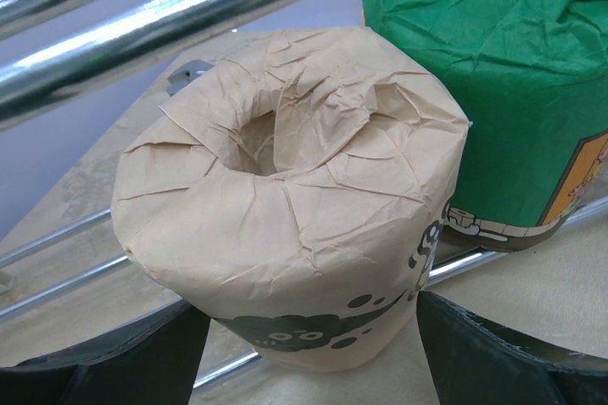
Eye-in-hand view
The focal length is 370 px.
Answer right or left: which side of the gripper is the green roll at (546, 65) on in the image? Right.
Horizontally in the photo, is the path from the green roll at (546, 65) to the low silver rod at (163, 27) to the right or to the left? Left.
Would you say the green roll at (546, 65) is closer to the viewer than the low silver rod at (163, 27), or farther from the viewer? Farther.
